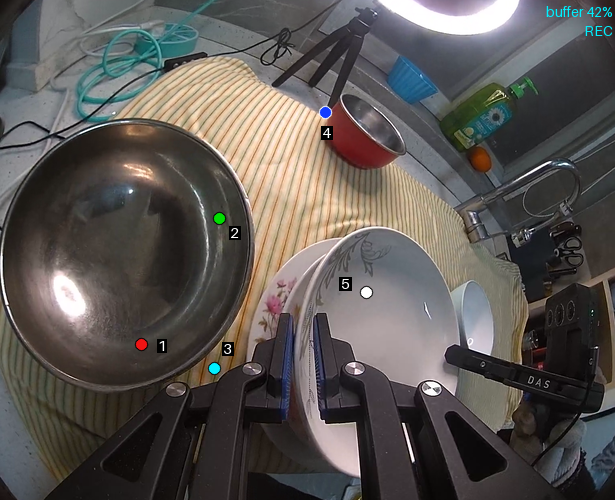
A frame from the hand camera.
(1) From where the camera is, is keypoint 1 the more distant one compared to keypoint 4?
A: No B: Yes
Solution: A
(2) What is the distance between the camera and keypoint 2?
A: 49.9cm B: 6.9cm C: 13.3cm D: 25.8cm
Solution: C
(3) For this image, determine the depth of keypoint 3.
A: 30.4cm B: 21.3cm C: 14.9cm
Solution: C
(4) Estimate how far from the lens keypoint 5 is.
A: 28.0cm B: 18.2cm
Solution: B
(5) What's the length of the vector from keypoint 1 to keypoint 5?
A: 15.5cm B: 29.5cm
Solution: A
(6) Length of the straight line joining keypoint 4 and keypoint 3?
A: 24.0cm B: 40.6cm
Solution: B
